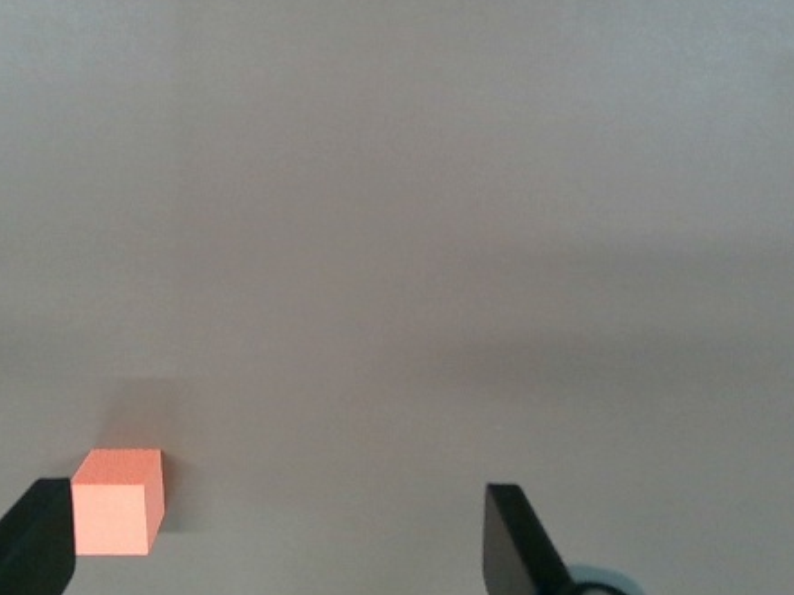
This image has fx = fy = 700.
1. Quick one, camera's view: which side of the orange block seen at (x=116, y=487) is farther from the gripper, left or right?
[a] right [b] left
[b]
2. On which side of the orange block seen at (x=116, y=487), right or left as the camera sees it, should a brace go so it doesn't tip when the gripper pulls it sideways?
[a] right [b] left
[a]
